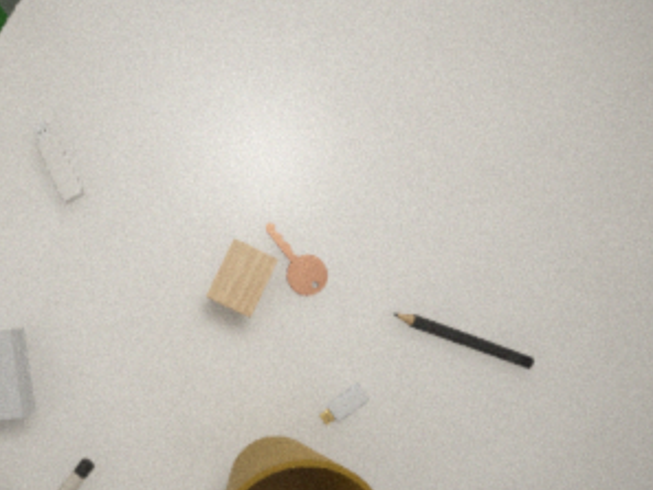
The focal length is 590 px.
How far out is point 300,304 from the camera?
352 mm

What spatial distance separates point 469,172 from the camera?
385mm

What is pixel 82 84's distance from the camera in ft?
1.114

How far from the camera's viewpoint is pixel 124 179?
13.33 inches

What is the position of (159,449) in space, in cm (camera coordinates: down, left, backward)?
(12.1, 9.7, -32.6)

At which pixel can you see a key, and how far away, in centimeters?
(300, 266), 35.1 centimeters

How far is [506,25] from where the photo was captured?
1.333ft

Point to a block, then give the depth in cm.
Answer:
(242, 277), 32.3 cm

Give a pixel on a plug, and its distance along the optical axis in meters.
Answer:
[344,405], 0.345 meters

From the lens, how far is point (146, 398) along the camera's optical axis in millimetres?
327

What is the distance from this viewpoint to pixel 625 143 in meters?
0.418

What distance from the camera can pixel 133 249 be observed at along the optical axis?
335mm

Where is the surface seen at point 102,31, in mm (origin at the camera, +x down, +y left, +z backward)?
(-141, 137, -346)
